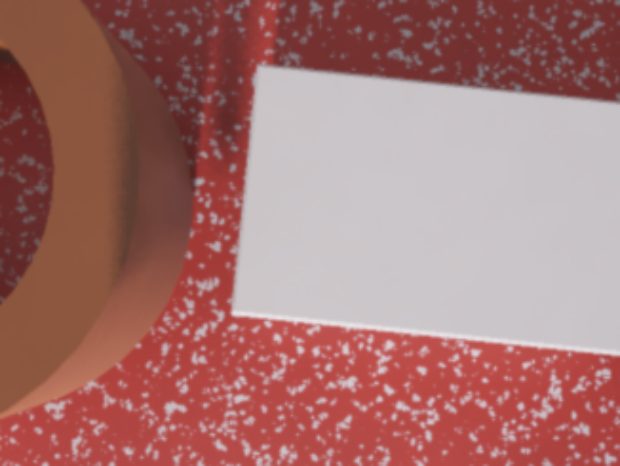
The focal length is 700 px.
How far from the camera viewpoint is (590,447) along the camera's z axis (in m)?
0.18

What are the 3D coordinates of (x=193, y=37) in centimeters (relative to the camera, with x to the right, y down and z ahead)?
(-3.1, -5.2, 19.3)

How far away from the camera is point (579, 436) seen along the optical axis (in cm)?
17.9

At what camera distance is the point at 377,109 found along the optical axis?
16.3 cm

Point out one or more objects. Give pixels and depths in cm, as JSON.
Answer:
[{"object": "box", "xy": [445, 210], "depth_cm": 16.1}]

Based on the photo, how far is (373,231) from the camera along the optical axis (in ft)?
0.53

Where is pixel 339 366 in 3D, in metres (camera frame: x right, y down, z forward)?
(0.008, 0.036, 0.183)

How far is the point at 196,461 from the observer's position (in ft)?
0.60

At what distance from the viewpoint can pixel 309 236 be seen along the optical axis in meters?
0.16

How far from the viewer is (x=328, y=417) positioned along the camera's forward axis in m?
0.18

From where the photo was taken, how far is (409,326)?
0.16 metres
